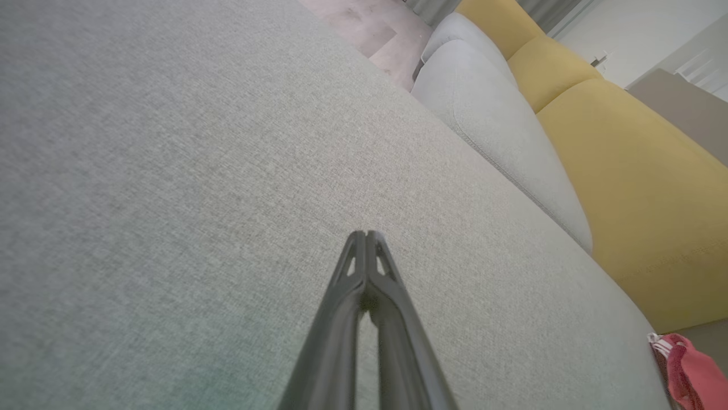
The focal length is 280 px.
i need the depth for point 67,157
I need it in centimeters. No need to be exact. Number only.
12
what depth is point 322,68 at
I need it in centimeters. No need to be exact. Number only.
27
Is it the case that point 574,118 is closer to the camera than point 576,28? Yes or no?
yes
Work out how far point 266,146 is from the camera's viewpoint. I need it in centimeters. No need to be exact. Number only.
18
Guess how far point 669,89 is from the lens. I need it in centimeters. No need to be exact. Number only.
122
